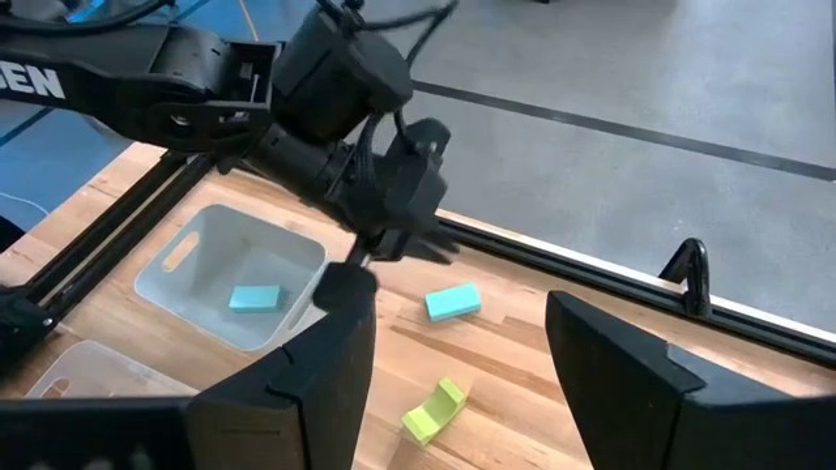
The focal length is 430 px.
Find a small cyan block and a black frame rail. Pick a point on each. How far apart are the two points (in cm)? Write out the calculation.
Small cyan block: at (451, 302), depth ~ 49.4 cm
Black frame rail: at (85, 261), depth ~ 59.2 cm
Gap across the image ~ 51.2 cm
Depth gap = 59.2 - 49.4 = 9.8 cm
Straight-line distance = sqrt(gap across the image**2 + depth gap**2) = sqrt(51.2**2 + 9.8**2) = 52.1 cm
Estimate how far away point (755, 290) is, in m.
1.380
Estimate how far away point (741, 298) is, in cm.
136.5
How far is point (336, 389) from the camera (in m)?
0.072
